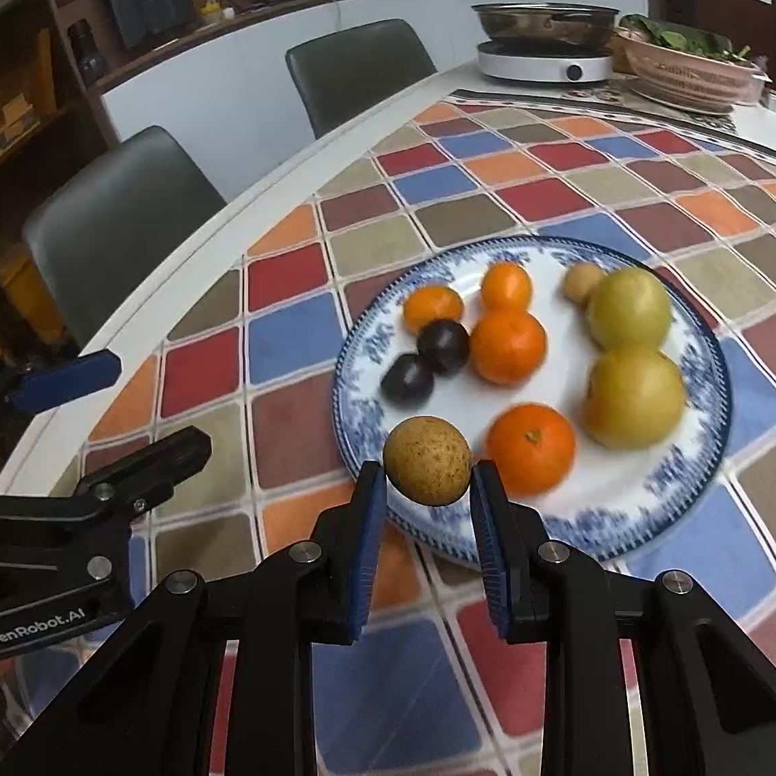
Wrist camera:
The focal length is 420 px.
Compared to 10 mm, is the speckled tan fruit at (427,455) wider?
yes
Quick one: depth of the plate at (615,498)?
165 mm
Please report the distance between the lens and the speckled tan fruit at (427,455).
112 mm
